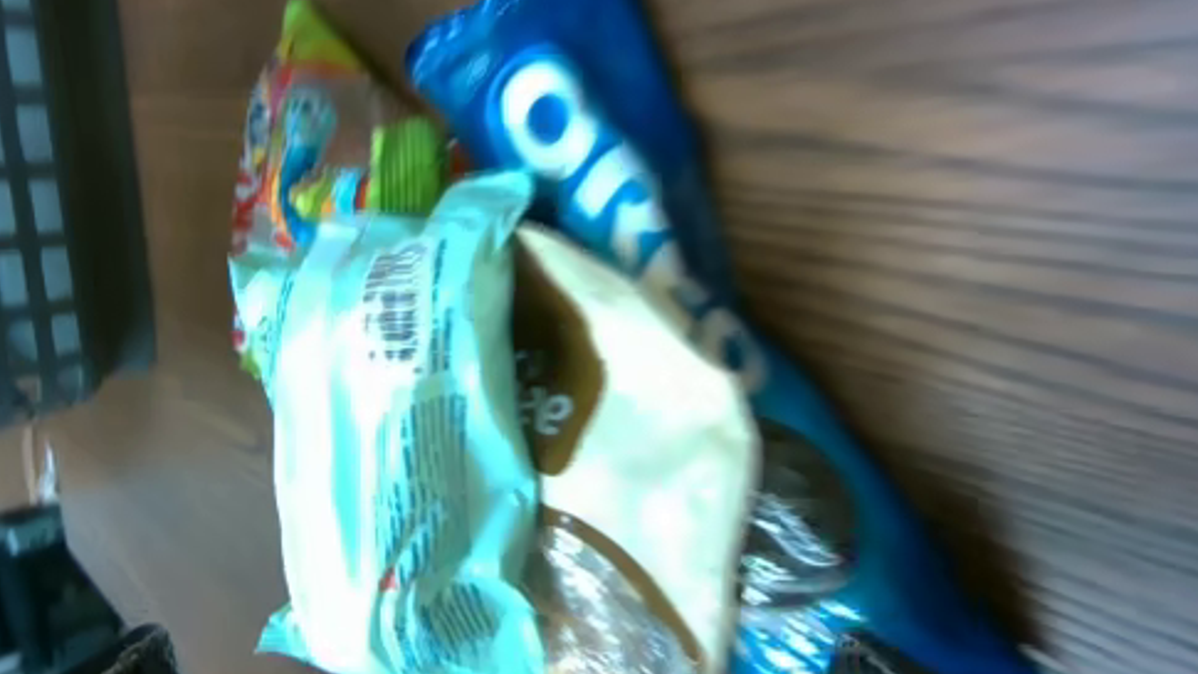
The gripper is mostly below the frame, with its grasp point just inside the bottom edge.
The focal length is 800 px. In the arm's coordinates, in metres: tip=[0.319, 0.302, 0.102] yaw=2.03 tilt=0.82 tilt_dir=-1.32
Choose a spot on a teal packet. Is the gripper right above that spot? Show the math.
Teal packet: pixel (406, 430)
Going straight down, the gripper lands at: (791, 495)
Gap right in the picture ≈ -0.063 m
Gap up in the picture ≈ 0.004 m
Picture right, in the arm's axes = (cos(yaw), sin(yaw)) = (cos(2.03), sin(2.03)) = (-0.443, 0.896)
Picture up, in the arm's axes = (-sin(yaw), cos(yaw)) = (-0.896, -0.443)
Move = gap right × picture right + gap up × picture up = -0.063 × (-0.443, 0.896) + 0.004 × (-0.896, -0.443) = (0.024, -0.058) m
New position = tip + move = (0.319, 0.302) + (0.024, -0.058) = (0.343, 0.244) m
Length of the move = √(0.024² + (-0.058)²) = 0.063 m
Lined up (within 0.02 m)? 0.063 ≥ 0.02, so no
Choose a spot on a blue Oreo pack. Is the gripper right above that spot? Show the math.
Blue Oreo pack: pixel (576, 107)
Going straight down, the gripper lands at: (791, 495)
Gap right in the picture ≈ -0.057 m
Gap up in the picture ≈ 0.067 m
Picture right, in the arm's axes = (cos(yaw), sin(yaw)) = (cos(2.03), sin(2.03)) = (-0.443, 0.896)
Picture up, in the arm's axes = (-sin(yaw), cos(yaw)) = (-0.896, -0.443)
Move = gap right × picture right + gap up × picture up = -0.057 × (-0.443, 0.896) + 0.067 × (-0.896, -0.443) = (-0.035, -0.081) m
New position = tip + move = (0.319, 0.302) + (-0.035, -0.081) = (0.284, 0.221) m
Length of the move = √((-0.035)² + (-0.081)²) = 0.088 m
Lined up (within 0.02 m)? 0.088 ≥ 0.02, so no
